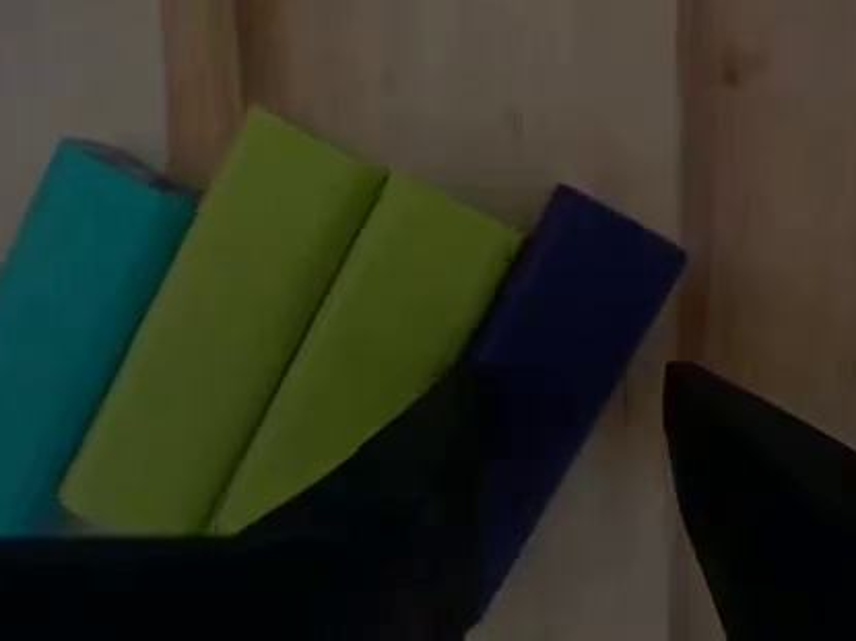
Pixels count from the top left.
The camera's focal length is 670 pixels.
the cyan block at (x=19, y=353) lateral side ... left
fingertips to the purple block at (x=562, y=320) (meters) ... 0.013
